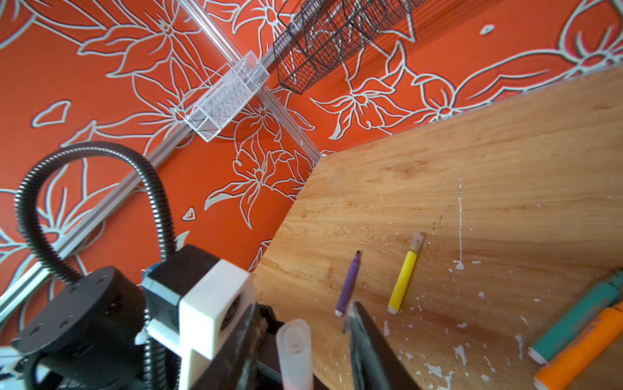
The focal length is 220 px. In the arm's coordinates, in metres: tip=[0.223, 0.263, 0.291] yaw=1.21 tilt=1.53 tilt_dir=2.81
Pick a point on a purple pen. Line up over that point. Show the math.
Purple pen: at (347, 287)
Going straight down, the gripper lands: below the image
Error right in the image ≈ -0.113 m
Error up in the image ≈ 0.216 m
Image right, in the arm's axes = (cos(yaw), sin(yaw)) = (cos(1.21), sin(1.21)) = (0.353, 0.936)
Image up, in the arm's axes = (-sin(yaw), cos(yaw)) = (-0.936, 0.353)
Move = error right · image right + error up · image up = -0.113 · (0.353, 0.936) + 0.216 · (-0.936, 0.353) = (-0.242, -0.030) m
Target = tip + move = (0.223, 0.263) + (-0.242, -0.030) = (-0.019, 0.233) m
Distance to move = √((-0.242)² + (-0.030)²) = 0.244 m
Lined up already (within 0.02 m)? 0.244 ≥ 0.02, so no
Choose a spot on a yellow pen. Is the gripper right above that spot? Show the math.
Yellow pen: at (402, 282)
Going straight down, the gripper lands: below the image
Error right in the image ≈ -0.015 m
Error up in the image ≈ 0.176 m
Image right, in the arm's axes = (cos(yaw), sin(yaw)) = (cos(1.21), sin(1.21)) = (0.353, 0.936)
Image up, in the arm's axes = (-sin(yaw), cos(yaw)) = (-0.936, 0.353)
Move = error right · image right + error up · image up = -0.015 · (0.353, 0.936) + 0.176 · (-0.936, 0.353) = (-0.170, 0.048) m
Target = tip + move = (0.223, 0.263) + (-0.170, 0.048) = (0.053, 0.311) m
Distance to move = √((-0.170)² + 0.048²) = 0.177 m
Lined up (within 0.02 m)? 0.177 ≥ 0.02, so no
